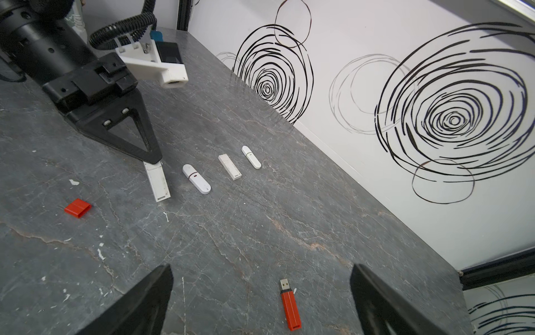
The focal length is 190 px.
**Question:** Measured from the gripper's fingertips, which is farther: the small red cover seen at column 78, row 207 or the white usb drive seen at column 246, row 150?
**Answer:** white usb drive

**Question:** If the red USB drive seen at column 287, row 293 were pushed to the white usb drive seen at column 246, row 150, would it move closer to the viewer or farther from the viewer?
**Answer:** farther

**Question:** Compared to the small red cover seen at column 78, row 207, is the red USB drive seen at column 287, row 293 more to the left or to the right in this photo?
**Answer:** right

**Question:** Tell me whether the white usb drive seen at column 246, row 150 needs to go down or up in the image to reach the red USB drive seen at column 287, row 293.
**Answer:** down

